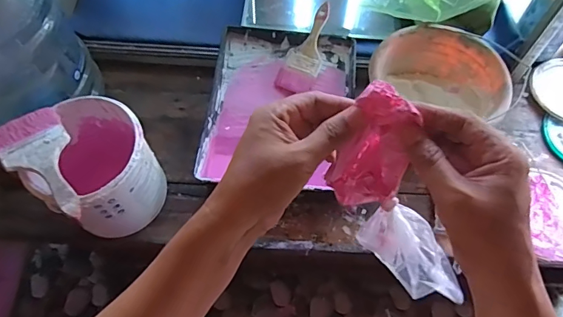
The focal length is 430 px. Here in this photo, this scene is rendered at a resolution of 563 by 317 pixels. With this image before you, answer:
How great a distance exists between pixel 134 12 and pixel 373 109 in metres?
0.863

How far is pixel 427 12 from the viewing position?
76.1 centimetres

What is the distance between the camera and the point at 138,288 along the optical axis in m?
0.341

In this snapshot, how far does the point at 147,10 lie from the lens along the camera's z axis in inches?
40.51

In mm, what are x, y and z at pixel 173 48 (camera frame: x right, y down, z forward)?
(-238, -241, 951)

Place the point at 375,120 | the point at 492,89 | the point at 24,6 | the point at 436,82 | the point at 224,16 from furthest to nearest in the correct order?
the point at 224,16 → the point at 436,82 → the point at 492,89 → the point at 24,6 → the point at 375,120

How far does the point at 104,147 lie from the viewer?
0.773m

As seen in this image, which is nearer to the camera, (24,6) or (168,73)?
(24,6)

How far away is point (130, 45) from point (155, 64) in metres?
0.069

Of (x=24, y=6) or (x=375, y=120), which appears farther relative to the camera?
(x=24, y=6)

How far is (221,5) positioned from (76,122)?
1.584 feet

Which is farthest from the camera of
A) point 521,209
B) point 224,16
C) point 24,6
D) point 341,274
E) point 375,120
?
point 341,274

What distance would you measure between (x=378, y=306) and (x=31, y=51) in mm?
1243

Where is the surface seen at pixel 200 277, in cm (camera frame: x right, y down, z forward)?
(-6.2, 9.1, 33.0)

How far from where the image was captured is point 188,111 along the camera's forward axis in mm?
918

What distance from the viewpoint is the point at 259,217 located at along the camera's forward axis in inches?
12.79

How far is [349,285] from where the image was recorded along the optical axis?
144.6cm

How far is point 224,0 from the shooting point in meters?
1.063

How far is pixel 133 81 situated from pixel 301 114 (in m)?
0.693

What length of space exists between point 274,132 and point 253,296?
4.032 feet

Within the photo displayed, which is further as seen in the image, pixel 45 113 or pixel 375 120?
pixel 45 113

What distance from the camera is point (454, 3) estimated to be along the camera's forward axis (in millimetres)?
721

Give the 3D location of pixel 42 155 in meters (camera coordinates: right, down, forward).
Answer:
(-0.355, -0.004, 0.641)
